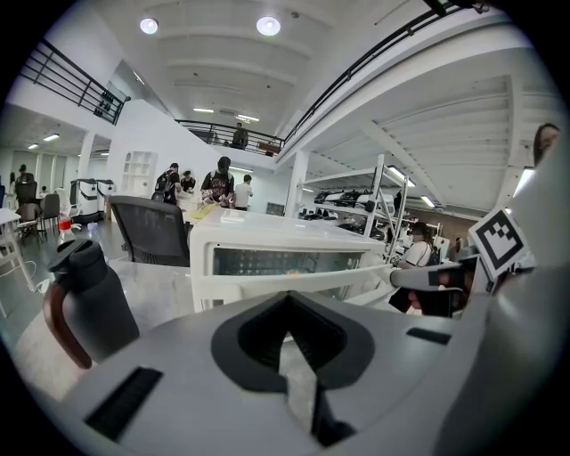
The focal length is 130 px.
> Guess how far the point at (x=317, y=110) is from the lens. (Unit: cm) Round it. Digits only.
202
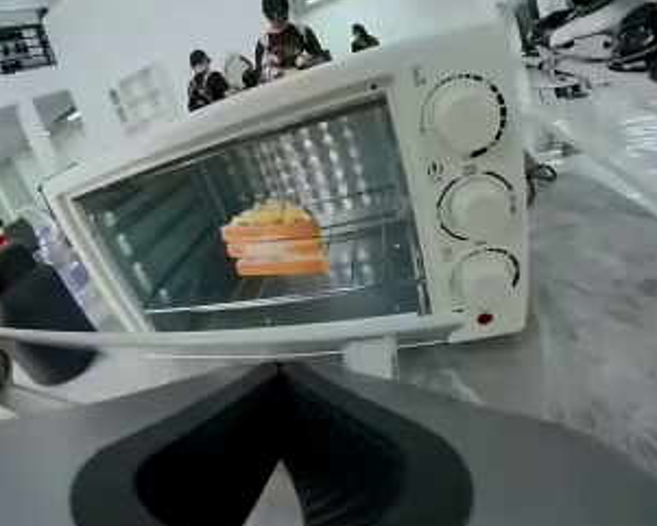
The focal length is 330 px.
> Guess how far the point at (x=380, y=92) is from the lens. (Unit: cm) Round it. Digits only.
19
